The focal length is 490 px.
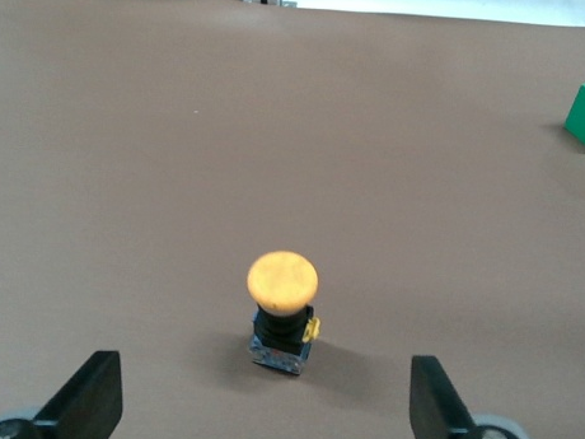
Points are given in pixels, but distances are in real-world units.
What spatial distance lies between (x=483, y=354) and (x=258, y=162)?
247 millimetres

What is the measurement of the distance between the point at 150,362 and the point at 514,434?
0.831ft

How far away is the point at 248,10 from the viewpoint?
2.253 ft

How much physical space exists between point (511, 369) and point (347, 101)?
0.318m

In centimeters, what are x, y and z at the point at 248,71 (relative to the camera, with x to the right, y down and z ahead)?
(-5.1, -17.3, 56.9)

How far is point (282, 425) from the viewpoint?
288 millimetres

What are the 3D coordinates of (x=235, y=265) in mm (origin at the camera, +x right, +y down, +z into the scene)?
(-42, 34, 370)

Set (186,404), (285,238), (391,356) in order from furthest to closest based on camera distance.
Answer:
1. (285,238)
2. (391,356)
3. (186,404)

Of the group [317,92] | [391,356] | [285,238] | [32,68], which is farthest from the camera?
[32,68]

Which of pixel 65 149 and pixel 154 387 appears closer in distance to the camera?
pixel 154 387

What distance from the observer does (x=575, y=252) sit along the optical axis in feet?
1.232

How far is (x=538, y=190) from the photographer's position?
0.426m

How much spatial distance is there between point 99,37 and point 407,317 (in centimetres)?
53.6

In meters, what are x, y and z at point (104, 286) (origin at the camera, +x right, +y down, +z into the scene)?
(-0.134, 0.048, 0.356)

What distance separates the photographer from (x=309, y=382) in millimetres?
305

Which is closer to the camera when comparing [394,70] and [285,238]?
[285,238]

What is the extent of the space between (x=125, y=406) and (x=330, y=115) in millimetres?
332

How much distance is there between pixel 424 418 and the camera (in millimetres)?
137

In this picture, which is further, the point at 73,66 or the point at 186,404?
the point at 73,66

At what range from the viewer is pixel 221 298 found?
0.349 m

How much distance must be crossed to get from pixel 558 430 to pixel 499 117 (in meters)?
0.321

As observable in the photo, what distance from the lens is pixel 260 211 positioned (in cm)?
40.8

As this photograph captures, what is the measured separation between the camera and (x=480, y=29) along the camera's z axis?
2.119 ft
